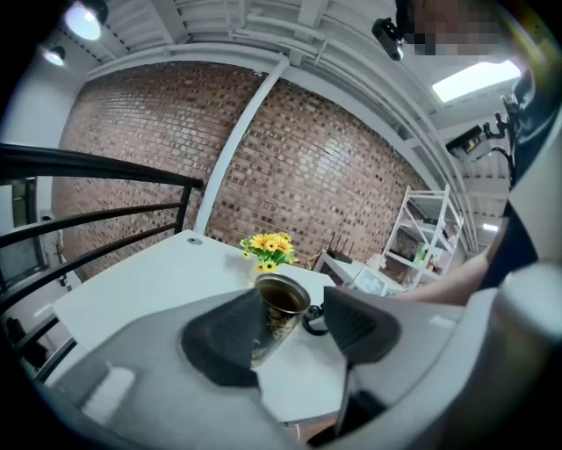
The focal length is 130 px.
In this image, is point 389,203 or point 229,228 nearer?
point 229,228

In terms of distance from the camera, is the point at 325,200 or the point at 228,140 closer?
the point at 228,140

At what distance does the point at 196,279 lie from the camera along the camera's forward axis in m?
0.31

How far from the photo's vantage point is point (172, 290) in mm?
237

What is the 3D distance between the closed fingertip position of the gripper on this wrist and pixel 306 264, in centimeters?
134.4

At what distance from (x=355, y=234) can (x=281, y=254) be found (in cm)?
124.7

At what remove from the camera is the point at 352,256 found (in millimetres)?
1448

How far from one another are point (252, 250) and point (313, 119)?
1.39 meters

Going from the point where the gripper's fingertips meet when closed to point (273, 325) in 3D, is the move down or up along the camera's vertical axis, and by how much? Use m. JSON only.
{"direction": "down", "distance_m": 0.066}

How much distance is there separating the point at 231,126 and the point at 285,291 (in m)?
1.43

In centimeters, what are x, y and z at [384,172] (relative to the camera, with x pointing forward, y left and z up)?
(132.9, -119.9, 60.8)

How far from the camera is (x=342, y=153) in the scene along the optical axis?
4.021 feet

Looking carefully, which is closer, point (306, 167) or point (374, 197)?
point (306, 167)

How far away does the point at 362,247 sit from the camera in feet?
4.75

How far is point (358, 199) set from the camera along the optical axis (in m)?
1.34

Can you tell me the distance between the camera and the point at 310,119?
3.686 ft

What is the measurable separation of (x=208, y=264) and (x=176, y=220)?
0.86m

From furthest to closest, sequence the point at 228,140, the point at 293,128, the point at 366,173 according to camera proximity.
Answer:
the point at 366,173, the point at 293,128, the point at 228,140

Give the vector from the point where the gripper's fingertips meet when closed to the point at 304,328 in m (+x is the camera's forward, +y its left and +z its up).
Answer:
(0.187, -0.043, -0.228)

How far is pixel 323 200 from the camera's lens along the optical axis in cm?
128.5

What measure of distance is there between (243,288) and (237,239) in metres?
0.93

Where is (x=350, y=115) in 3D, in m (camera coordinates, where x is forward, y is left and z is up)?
(1.160, -0.741, 1.211)

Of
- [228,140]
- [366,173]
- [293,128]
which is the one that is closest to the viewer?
[228,140]

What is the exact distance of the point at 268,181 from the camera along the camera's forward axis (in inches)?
46.58

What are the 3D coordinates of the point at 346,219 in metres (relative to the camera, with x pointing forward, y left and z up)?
(1.355, -0.662, 0.038)

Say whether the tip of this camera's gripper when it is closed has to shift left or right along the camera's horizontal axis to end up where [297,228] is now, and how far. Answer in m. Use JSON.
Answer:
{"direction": "right", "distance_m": 0.112}

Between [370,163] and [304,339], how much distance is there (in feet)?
5.53
